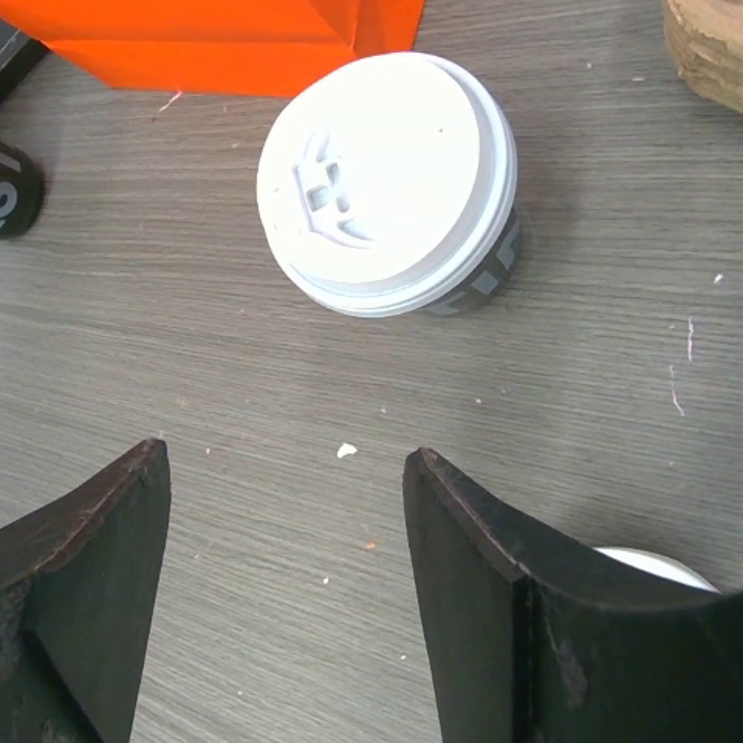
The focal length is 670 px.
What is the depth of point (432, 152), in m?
0.210
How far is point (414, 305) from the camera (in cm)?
22.3
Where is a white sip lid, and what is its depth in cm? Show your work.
Pixel: (386, 174)
Edges: (275, 258), (499, 109)
Span in pixels = √((499 − 275)² + (258 − 109)²) = 269 px
Real span ≈ 8.6 cm
Depth = focal length × real span ÷ span in pixels = 670 × 8.6 ÷ 269 = 21.4 cm
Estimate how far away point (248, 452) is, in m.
0.352
